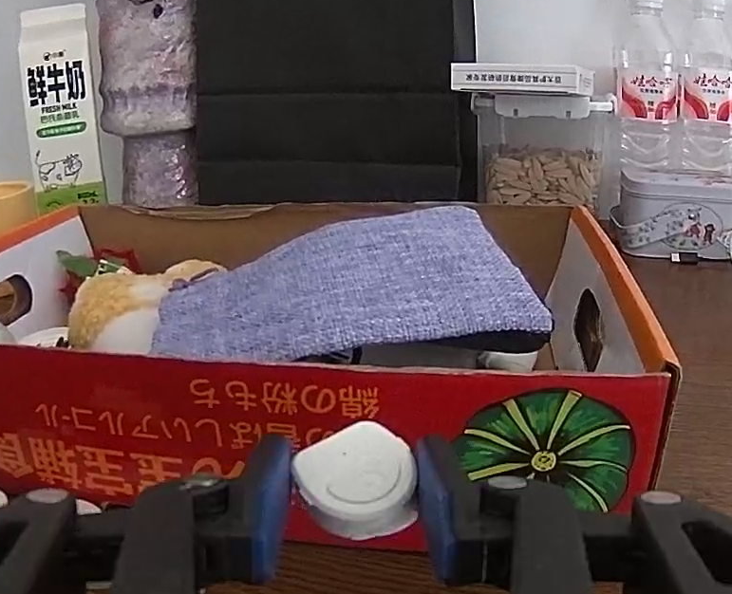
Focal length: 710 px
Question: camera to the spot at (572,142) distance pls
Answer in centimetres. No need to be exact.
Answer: approximately 57 cm

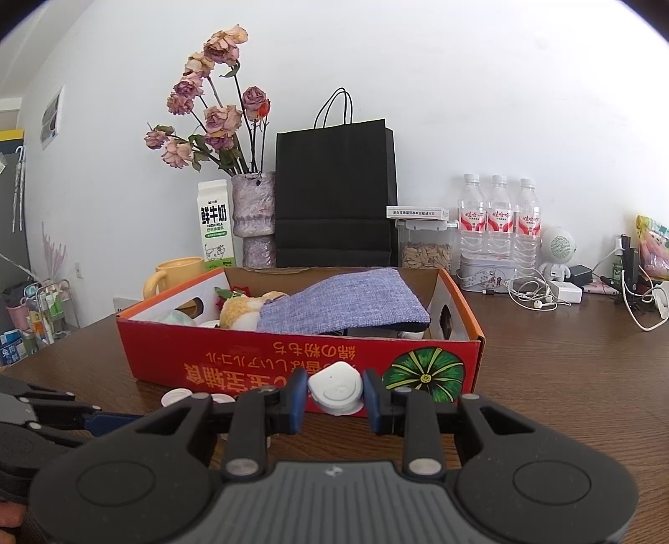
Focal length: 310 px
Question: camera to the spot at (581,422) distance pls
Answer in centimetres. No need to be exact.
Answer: approximately 18 cm

